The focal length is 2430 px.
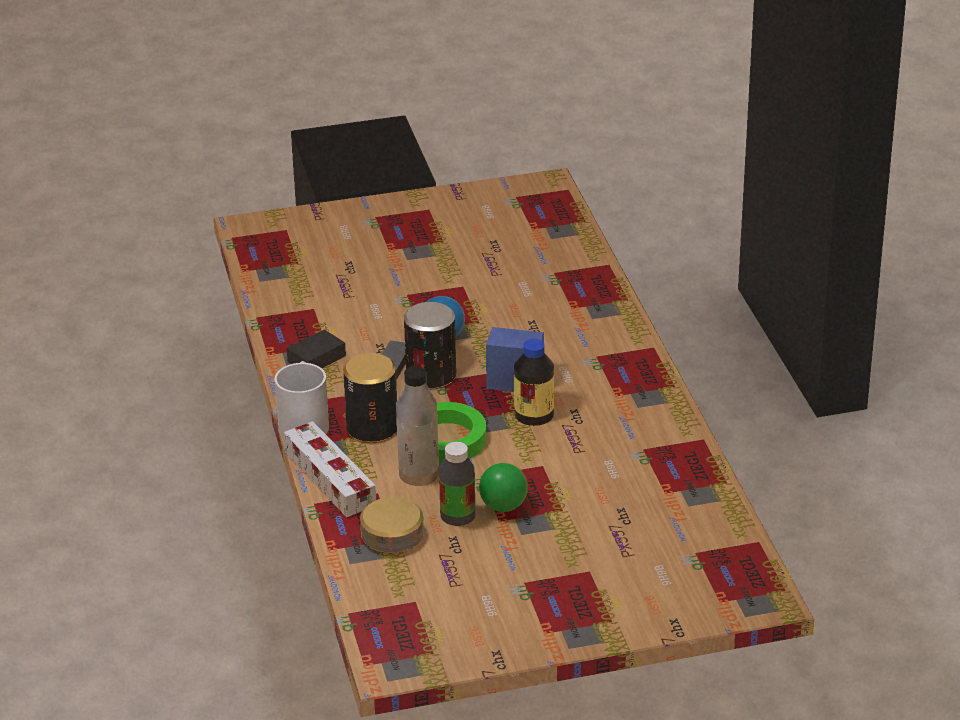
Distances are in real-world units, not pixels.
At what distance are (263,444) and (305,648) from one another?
0.595m

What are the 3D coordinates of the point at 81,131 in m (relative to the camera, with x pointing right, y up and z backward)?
(-0.930, 0.533, -5.663)

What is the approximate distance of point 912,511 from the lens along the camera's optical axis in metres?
4.466

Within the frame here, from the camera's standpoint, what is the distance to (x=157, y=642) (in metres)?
4.202

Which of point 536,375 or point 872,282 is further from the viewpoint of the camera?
point 872,282

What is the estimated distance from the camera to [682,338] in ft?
16.185

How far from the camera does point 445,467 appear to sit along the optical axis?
3255mm

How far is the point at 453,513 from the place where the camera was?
3.285 metres

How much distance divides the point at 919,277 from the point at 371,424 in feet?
6.593

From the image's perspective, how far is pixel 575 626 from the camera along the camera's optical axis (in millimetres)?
3125

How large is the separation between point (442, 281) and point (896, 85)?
101.9 centimetres

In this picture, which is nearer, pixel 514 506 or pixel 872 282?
pixel 514 506

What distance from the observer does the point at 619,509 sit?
10.893ft

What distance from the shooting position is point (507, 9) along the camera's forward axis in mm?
6138

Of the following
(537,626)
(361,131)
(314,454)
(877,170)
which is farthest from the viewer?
(361,131)

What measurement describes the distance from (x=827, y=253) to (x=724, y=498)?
126.1 cm

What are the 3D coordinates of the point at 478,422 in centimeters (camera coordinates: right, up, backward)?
(-0.2, -8.9, -344.8)
